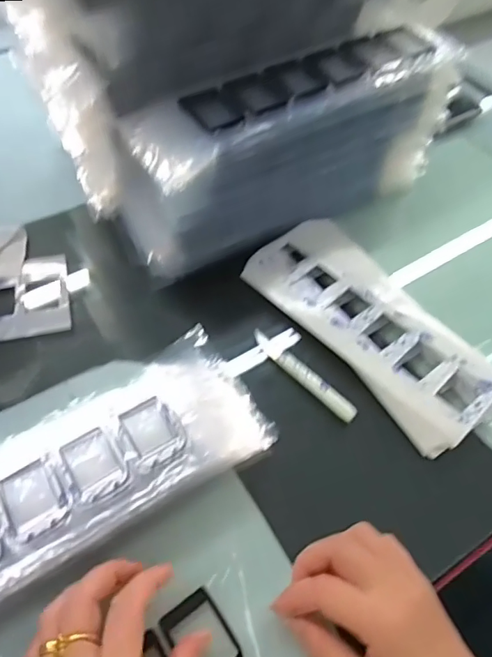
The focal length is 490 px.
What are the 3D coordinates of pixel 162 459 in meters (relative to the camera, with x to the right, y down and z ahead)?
(-0.053, 0.084, 0.312)

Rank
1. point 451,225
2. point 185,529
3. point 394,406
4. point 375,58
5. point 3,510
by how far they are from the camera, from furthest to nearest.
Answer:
point 451,225 > point 375,58 > point 394,406 > point 185,529 > point 3,510

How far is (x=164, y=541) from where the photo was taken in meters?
0.335

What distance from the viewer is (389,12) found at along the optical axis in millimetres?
491

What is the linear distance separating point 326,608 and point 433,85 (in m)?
0.448

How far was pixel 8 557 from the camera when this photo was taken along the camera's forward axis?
0.917ft

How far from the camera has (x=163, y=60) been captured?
401 mm

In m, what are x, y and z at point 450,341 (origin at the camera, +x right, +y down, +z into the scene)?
(0.171, 0.011, 0.412)

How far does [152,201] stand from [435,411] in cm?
28.0

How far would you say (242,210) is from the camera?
0.457m

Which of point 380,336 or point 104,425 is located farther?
point 380,336

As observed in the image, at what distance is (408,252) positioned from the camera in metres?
0.674

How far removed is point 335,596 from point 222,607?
7.8cm

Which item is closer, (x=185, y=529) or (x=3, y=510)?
(x=3, y=510)

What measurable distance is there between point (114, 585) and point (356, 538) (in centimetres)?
14.9

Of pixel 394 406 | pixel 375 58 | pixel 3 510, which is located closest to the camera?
pixel 3 510

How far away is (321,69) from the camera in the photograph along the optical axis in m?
0.422

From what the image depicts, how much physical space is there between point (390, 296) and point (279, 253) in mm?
111

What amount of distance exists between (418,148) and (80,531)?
475mm

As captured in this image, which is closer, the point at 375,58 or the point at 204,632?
the point at 204,632

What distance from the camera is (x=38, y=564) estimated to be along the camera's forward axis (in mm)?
281

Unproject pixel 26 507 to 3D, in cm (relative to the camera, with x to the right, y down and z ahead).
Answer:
(-13.1, 10.7, 29.3)

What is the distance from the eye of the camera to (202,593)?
320 mm
